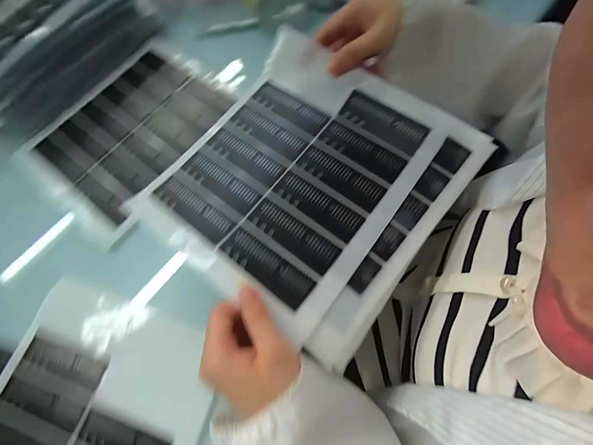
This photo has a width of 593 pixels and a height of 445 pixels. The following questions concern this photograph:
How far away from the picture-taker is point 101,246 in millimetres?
362

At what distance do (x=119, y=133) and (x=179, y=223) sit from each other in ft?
0.716

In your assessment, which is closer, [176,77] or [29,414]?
[29,414]

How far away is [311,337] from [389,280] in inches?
3.34

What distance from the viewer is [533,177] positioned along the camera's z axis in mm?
241

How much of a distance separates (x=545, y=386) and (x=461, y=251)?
144 mm

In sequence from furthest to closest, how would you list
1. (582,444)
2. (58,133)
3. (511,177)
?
(58,133) → (511,177) → (582,444)

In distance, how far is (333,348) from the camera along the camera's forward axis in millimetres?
255

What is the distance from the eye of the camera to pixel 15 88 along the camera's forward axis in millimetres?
398

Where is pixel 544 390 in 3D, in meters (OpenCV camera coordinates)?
(0.142, 0.096, 0.171)

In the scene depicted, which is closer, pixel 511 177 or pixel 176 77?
pixel 511 177

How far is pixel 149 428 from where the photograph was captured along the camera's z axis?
289mm

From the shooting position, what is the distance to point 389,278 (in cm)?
26.9

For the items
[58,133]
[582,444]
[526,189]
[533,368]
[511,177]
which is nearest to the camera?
[582,444]

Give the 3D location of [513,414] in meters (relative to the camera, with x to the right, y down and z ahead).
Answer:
(0.127, 0.112, 0.175)

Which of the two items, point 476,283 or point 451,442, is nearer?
point 451,442

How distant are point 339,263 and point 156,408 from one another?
230mm

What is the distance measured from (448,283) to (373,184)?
0.393ft

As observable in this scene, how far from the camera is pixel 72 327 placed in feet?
1.068

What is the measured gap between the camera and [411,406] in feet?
0.839

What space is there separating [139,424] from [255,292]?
0.183 m

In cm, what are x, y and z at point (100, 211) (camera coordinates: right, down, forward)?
(-24.4, -1.4, 37.3)

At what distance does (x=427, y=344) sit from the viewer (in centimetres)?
27.9
